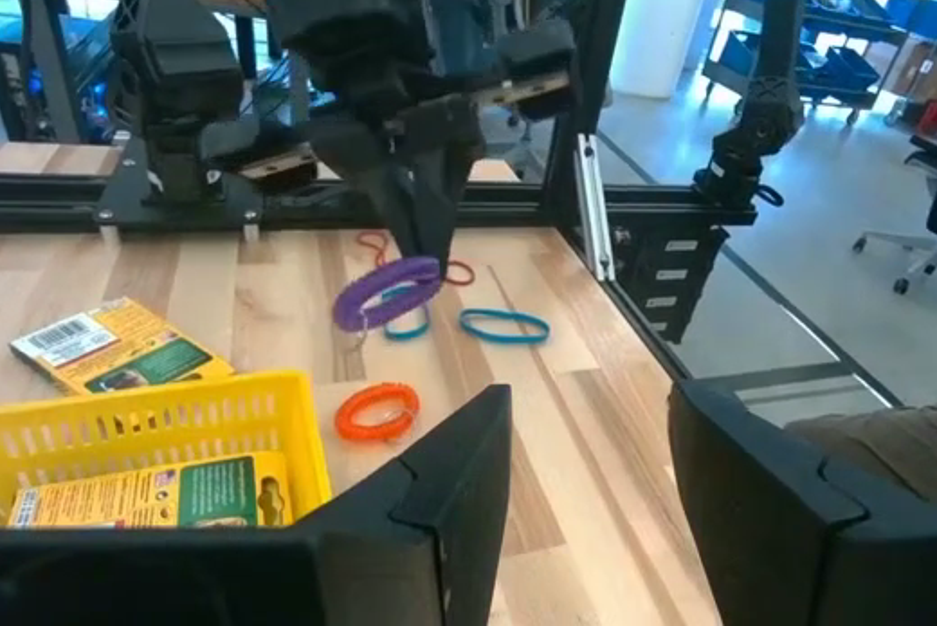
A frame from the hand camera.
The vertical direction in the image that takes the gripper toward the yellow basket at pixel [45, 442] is down.
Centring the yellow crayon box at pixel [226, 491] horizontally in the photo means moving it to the right.
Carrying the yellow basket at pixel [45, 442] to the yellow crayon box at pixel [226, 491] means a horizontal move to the right in the frame.
